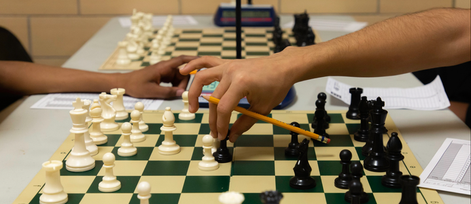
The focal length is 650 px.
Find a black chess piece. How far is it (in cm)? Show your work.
Pixel: (377, 133)
Endpoints: (376, 171), (379, 97)
Size in the image = sqrt((379 - 376)**2 + (171 - 97)**2) = 74 px
Actual size ~ 9.4 cm
Depth = focal length * actual size / size in the image = 650 * 9.4 / 74 = 82.6 cm
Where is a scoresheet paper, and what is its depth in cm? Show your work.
Pixel: (71, 98)
Endpoints: (36, 102), (161, 102)
Size in the image = 161 - 36 = 125 px
Actual size ~ 20.8 cm
Depth = focal length * actual size / size in the image = 650 * 20.8 / 125 = 108.2 cm
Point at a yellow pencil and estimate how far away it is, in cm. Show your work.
Pixel: (272, 121)
Endpoints: (203, 95), (330, 141)
Size in the image = sqrt((330 - 203)**2 + (141 - 95)**2) = 135 px
Actual size ~ 17.8 cm
Depth = focal length * actual size / size in the image = 650 * 17.8 / 135 = 85.7 cm
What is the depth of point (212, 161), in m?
0.827
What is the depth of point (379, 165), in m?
0.813
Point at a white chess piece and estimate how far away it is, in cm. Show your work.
Pixel: (79, 146)
Endpoints: (78, 97), (80, 171)
Size in the image = sqrt((80 - 78)**2 + (171 - 97)**2) = 74 px
Actual size ~ 9.3 cm
Depth = focal length * actual size / size in the image = 650 * 9.3 / 74 = 81.7 cm
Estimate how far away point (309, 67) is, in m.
0.862
